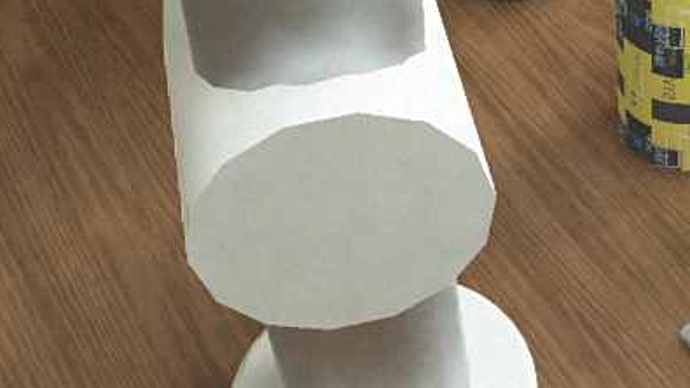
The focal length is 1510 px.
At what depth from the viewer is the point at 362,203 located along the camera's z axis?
0.478 m

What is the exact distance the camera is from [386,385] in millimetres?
577

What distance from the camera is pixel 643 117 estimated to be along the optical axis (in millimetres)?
725

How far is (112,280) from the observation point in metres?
0.753

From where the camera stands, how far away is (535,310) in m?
0.701
